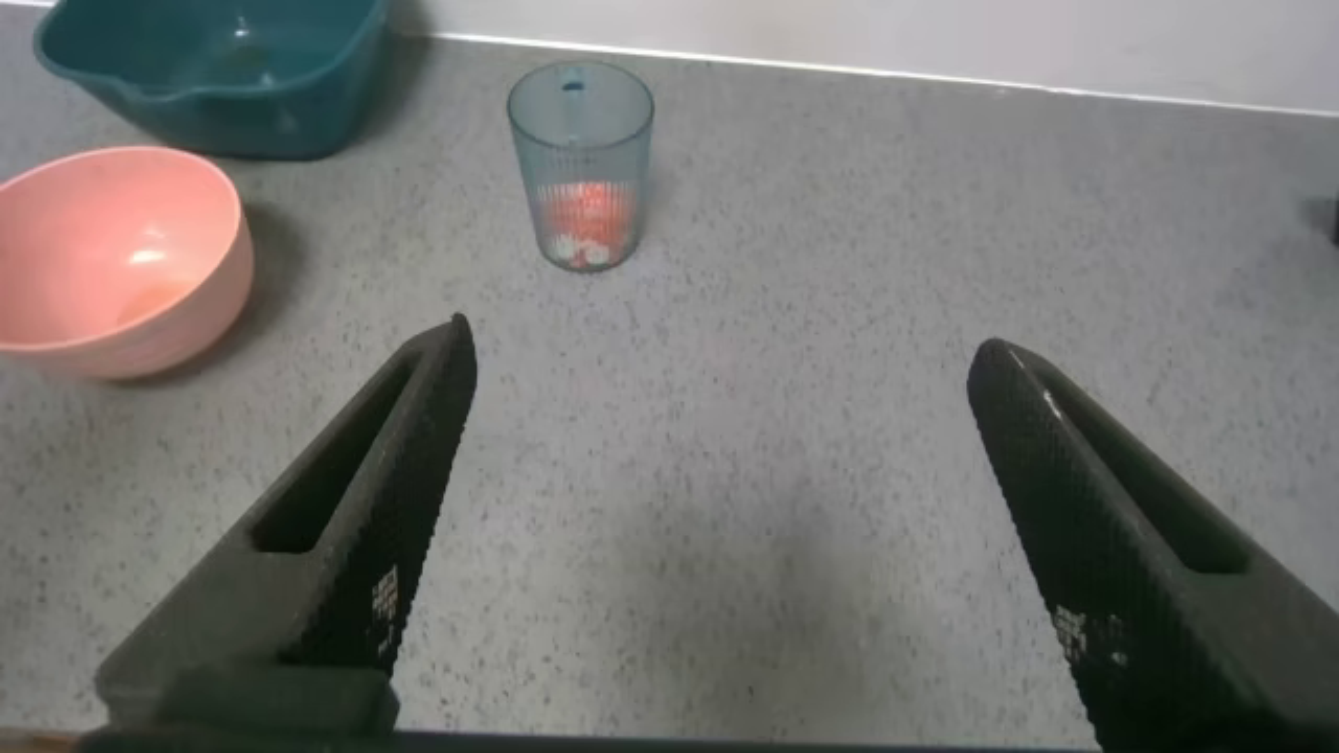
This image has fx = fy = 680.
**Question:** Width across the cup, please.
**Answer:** 0.074 m

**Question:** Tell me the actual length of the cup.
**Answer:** 0.129 m

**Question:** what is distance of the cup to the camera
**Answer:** 0.376 m

